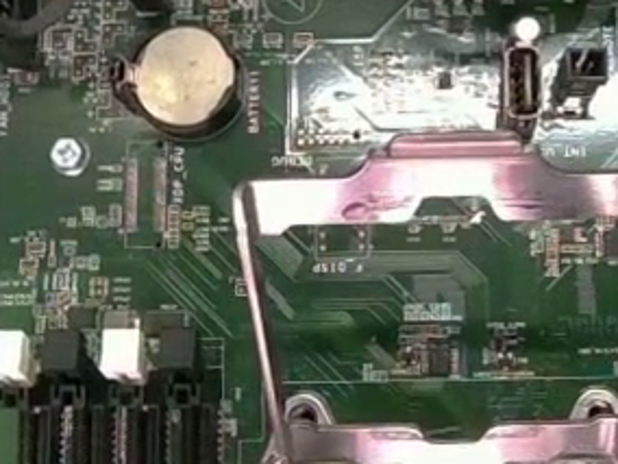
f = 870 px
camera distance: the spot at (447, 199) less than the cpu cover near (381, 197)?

No

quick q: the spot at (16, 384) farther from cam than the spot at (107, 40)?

No

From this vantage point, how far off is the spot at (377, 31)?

177 millimetres

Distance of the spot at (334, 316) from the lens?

167 millimetres

